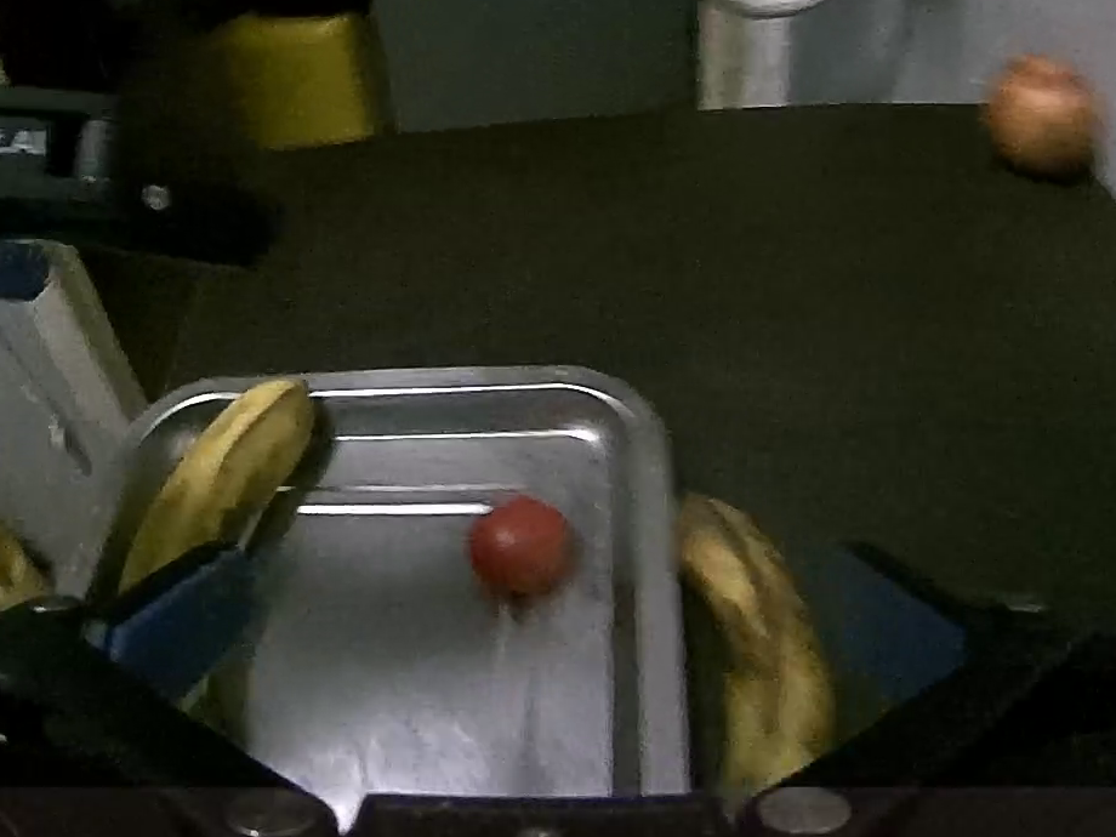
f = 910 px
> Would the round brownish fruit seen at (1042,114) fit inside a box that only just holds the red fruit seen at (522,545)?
no
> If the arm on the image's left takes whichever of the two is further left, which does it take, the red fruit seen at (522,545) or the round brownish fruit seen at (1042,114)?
the red fruit
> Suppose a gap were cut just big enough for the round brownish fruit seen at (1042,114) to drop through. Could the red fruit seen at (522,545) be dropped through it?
yes
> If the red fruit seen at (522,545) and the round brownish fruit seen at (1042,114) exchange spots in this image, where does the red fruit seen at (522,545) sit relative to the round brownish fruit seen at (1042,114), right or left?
right
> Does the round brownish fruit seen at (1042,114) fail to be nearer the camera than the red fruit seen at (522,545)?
yes
